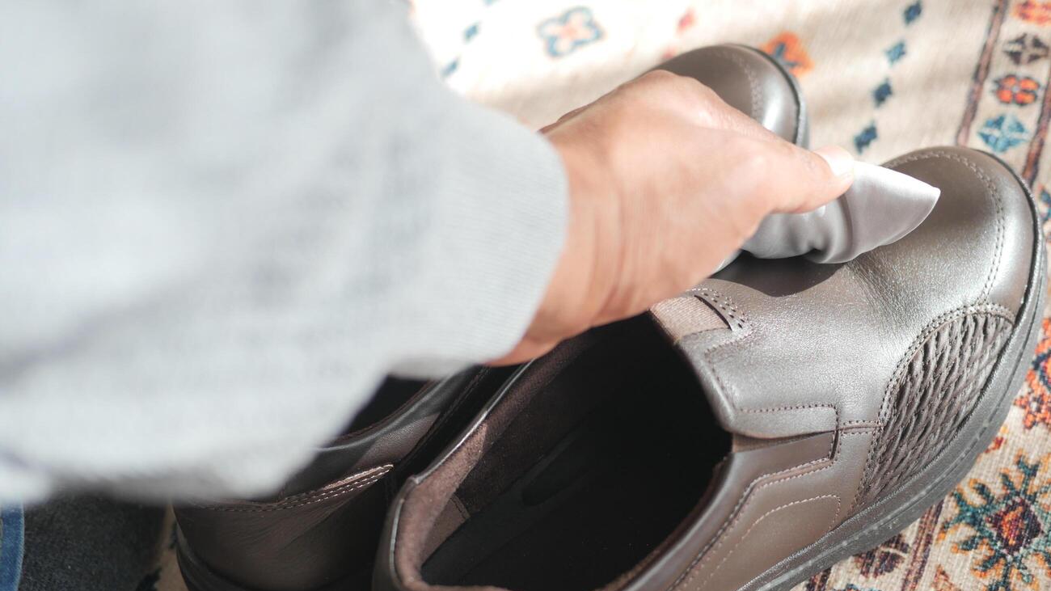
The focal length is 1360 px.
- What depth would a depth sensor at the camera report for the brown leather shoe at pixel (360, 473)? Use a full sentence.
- The scene depth at the brown leather shoe at pixel (360, 473) is 43.4cm.
